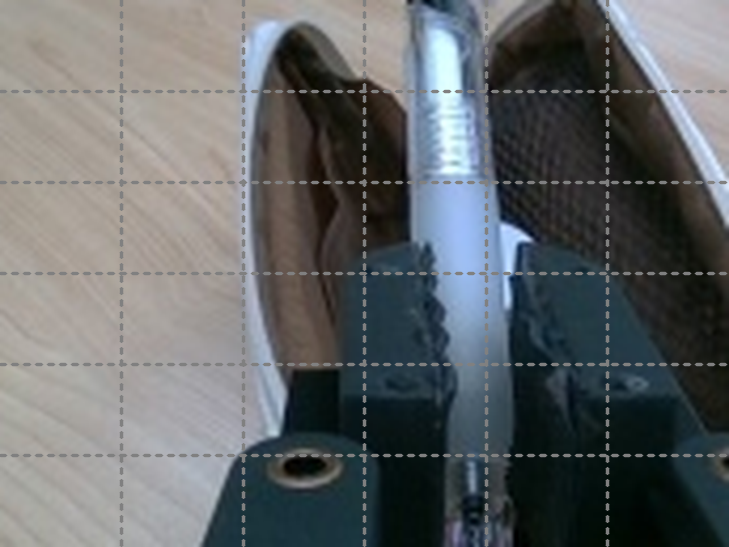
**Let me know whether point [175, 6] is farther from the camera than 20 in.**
Nope.

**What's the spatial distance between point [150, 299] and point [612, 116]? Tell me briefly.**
Somewhere around 6.4 in.

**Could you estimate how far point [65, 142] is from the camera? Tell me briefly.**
It's roughly 14.3 in from the lens.

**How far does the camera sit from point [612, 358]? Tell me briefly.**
Its depth is about 3.1 in.

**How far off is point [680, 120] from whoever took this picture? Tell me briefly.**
I'd say 7.3 in.

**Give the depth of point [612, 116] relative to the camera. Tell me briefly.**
About 8.8 in from the camera.

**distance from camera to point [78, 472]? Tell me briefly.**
Approximately 10.5 in.

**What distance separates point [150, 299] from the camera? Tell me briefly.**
Roughly 12.1 in.

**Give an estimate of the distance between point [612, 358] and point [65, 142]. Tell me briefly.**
Just about 12.6 in.

